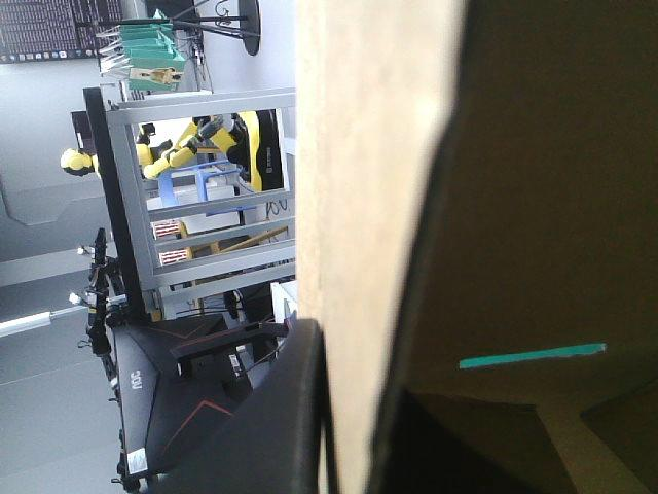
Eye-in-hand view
delta depth point 136,63 vs point 211,362?
A) 0.93 metres
B) 3.07 metres
C) 1.69 metres
D) 5.57 metres
Answer: C
Compute the depth of point 198,322 in camera coordinates.
A) 1.14 metres
B) 2.10 metres
Answer: B
How far does point 194,348 lie from the point of view of this shot?
A) 3.07 metres
B) 1.83 metres
Answer: B
I'd like the distance from the camera to point 367,475.
A) 0.11 metres
B) 0.06 metres
Answer: B
